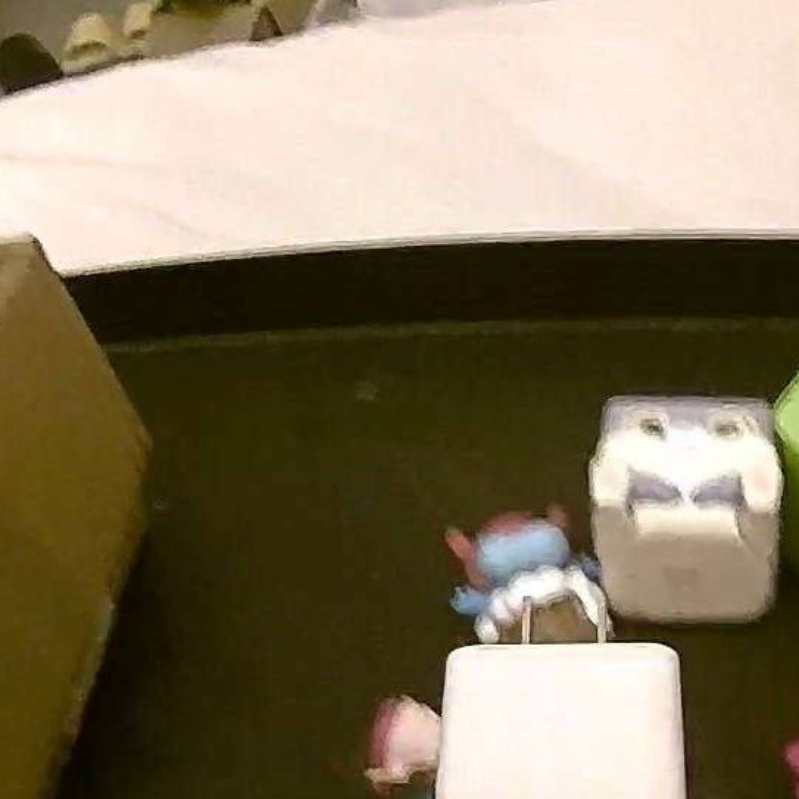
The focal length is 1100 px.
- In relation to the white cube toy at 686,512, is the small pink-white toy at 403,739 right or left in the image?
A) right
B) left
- B
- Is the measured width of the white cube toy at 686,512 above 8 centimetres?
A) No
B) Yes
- A
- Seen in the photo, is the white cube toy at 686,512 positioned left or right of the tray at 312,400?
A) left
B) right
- B
